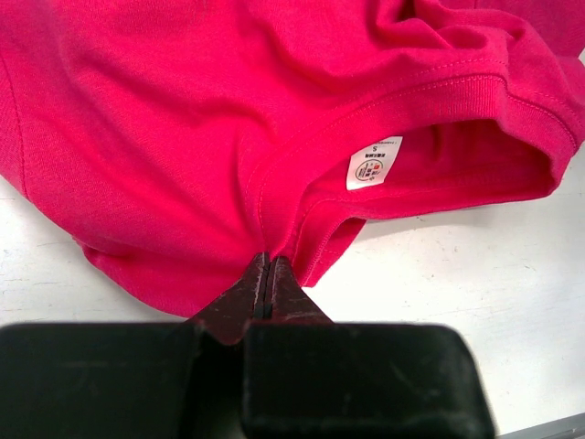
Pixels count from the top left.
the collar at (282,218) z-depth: 16.8 centimetres.
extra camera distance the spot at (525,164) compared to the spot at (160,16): 3.8 centimetres.
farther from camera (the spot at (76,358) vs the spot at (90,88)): The spot at (90,88).
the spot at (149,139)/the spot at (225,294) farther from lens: The spot at (149,139).
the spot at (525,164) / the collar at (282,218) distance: 13.8 centimetres.
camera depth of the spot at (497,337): 24.5 centimetres.
